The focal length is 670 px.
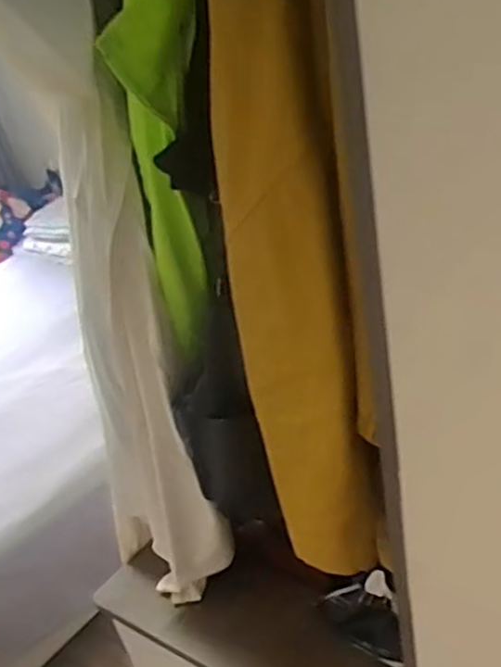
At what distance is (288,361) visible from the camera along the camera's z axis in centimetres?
62.8

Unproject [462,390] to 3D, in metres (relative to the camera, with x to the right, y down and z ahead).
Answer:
(0.211, 0.058, 0.654)

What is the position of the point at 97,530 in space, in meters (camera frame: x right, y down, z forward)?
(-0.373, 0.485, 1.615)

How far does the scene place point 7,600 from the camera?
1449 mm

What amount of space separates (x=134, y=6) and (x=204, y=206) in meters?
0.21

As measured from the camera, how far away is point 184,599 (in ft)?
3.37

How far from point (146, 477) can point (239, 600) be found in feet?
0.85

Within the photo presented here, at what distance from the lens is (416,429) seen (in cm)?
65.5

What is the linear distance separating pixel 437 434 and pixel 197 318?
32.5cm

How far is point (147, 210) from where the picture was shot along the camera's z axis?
77.5cm

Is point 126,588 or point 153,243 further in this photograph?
point 126,588

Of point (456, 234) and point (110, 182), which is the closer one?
point (456, 234)

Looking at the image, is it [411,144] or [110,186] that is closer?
[411,144]

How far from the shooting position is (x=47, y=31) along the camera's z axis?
740 millimetres

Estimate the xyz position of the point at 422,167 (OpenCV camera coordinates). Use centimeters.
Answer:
(15.3, -14.6, 60.0)

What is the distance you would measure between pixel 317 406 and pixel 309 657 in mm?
512

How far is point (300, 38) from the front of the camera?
1.627ft

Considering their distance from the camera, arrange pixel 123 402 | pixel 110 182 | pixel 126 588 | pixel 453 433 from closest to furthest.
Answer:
pixel 453 433, pixel 110 182, pixel 123 402, pixel 126 588

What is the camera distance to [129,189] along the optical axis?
77.1 centimetres

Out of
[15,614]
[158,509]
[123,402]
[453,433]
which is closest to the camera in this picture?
[453,433]

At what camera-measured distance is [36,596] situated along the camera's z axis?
1.50 metres

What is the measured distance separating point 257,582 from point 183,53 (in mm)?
750

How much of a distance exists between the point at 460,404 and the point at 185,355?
0.34 metres
